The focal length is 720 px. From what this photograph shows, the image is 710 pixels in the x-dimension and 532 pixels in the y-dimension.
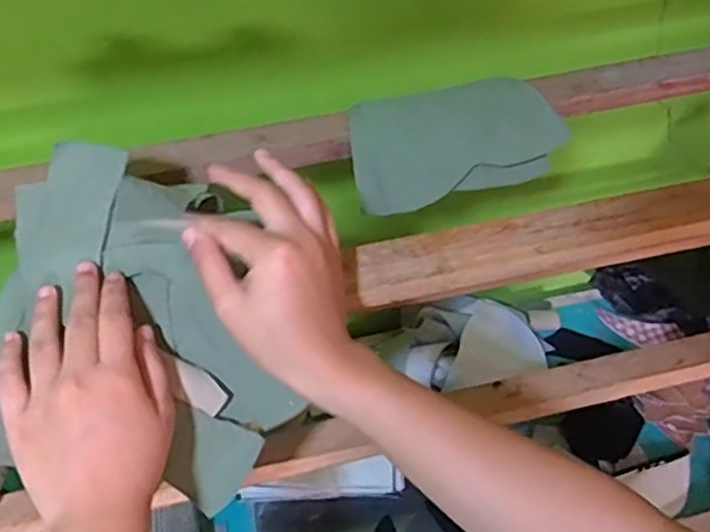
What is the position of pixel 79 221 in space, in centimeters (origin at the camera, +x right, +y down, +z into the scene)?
(-17.0, -2.8, 46.0)

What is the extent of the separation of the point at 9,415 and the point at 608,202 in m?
0.401

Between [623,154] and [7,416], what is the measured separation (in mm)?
759

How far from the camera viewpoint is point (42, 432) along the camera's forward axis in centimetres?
38.7

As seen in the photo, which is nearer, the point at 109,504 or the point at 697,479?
the point at 109,504

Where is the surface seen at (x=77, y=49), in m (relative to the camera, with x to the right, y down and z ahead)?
(-0.257, -0.202, 0.684)

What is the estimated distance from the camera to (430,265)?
0.483m

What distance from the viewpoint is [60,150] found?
18.53 inches

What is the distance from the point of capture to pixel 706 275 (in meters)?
0.931

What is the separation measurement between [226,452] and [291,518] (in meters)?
0.418

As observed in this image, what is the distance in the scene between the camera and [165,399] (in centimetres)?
41.8

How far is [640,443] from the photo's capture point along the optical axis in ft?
2.820

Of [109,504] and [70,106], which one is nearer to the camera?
[109,504]

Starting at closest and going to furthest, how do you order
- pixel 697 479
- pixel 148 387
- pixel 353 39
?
pixel 148 387 < pixel 353 39 < pixel 697 479

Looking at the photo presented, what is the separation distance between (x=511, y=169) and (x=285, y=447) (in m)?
0.296

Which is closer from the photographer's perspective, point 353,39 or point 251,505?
point 353,39

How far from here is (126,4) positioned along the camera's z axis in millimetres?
664

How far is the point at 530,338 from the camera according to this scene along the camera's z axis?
93.6cm

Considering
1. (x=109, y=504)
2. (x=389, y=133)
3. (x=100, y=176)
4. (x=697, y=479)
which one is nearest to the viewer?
(x=109, y=504)

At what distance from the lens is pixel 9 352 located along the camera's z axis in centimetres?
41.7

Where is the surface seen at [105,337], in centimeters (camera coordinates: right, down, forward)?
(-13.8, 3.9, 41.4)

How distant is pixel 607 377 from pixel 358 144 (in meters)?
0.301

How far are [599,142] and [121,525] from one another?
0.740 meters
